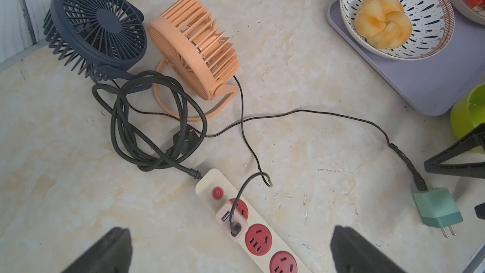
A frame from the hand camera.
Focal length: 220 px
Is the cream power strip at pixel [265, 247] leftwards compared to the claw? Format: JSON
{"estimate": false}
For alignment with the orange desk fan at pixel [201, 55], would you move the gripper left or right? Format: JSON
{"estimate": "left"}
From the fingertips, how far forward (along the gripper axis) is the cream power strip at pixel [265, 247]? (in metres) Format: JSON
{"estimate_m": 0.120}
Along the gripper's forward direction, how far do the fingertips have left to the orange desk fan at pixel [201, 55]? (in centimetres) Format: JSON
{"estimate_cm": 19.9}
